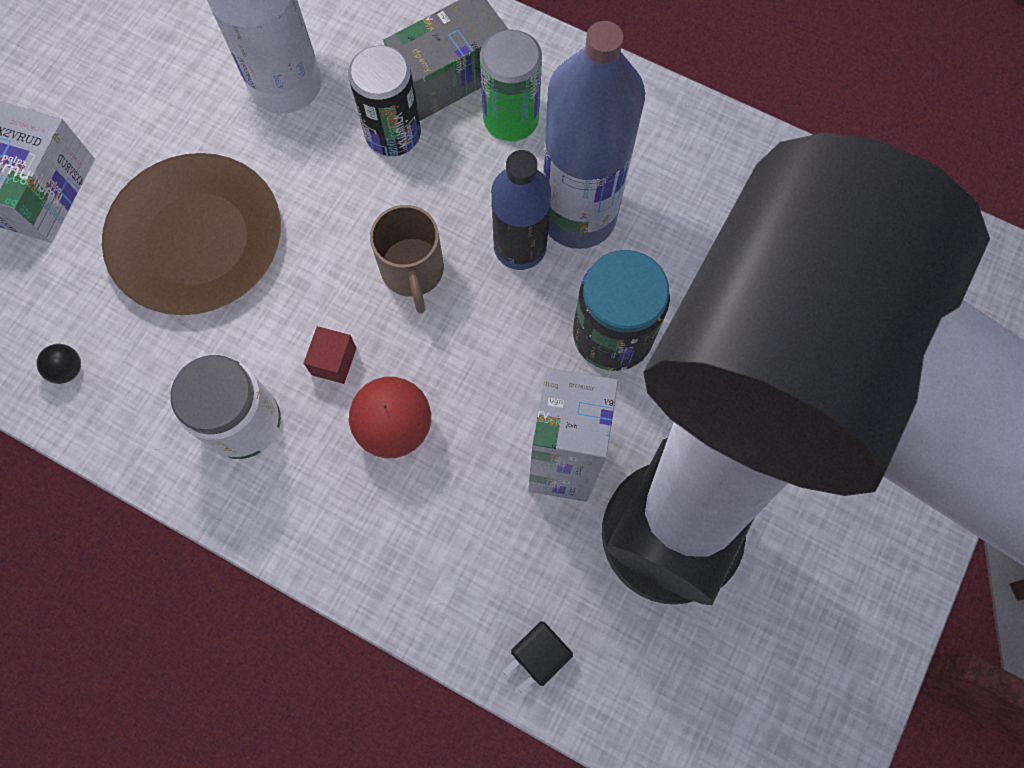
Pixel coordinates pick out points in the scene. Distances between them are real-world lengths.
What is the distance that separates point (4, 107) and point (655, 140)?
2.370ft

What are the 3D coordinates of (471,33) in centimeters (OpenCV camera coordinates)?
(-4.5, -39.3, 103.8)

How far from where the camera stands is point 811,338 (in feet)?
1.143

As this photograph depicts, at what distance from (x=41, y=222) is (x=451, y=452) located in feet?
1.701

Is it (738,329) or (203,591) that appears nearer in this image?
(738,329)

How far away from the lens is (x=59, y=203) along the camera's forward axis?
103.6 cm

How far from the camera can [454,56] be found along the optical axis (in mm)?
1029

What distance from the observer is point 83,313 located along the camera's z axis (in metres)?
1.021

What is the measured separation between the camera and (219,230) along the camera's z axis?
1.046 m

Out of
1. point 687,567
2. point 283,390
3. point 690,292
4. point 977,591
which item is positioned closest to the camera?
point 690,292

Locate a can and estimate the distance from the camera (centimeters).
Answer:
(385,100), 96.8 centimeters

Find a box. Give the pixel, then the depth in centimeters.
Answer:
(447, 52), 103.1 centimeters

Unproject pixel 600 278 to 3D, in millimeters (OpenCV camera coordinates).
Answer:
(85, -102, 893)

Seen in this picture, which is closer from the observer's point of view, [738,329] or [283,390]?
[738,329]

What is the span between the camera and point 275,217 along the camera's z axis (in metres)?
1.034

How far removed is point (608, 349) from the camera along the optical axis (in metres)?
0.934

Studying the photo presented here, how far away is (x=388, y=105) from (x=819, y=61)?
1.463 meters

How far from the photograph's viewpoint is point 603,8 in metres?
2.143

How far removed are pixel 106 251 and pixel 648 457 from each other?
63.4cm
